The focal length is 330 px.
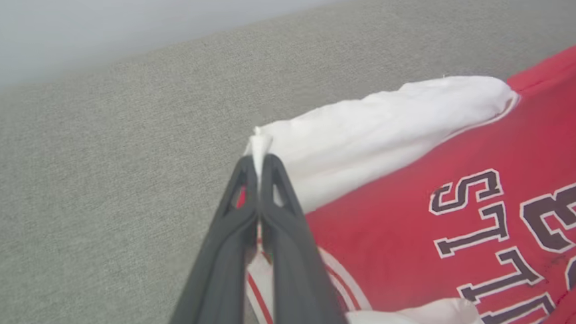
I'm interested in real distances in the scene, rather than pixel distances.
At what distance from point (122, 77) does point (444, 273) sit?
1.139 feet

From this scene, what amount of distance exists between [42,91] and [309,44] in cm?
29.6

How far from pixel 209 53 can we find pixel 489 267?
1.087 ft

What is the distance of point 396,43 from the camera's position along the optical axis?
0.371 meters

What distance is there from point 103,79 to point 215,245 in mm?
341

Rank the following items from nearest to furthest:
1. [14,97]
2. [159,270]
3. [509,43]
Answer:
[159,270]
[14,97]
[509,43]

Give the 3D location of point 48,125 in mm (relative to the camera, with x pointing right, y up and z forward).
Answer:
(-225, 34, 292)

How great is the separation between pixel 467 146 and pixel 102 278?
0.963ft

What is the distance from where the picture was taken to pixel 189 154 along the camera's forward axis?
0.273 meters

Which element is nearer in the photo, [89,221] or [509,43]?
[89,221]

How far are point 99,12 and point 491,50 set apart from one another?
510 millimetres

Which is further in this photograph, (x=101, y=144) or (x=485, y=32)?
(x=485, y=32)

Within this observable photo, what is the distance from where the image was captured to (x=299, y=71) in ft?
1.111

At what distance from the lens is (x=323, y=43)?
372 millimetres

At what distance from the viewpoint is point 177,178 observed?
0.851 ft

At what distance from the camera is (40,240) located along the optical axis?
228 millimetres

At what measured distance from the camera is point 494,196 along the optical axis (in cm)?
26.4

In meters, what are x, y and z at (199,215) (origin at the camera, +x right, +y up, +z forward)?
(-0.065, -0.040, 0.243)

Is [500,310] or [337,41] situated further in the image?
[337,41]

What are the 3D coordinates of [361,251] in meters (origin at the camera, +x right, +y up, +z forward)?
(0.051, -0.062, 0.234)

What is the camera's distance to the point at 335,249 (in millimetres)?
233

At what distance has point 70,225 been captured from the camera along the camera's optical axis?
0.773 ft

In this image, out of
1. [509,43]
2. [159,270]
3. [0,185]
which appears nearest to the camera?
[159,270]
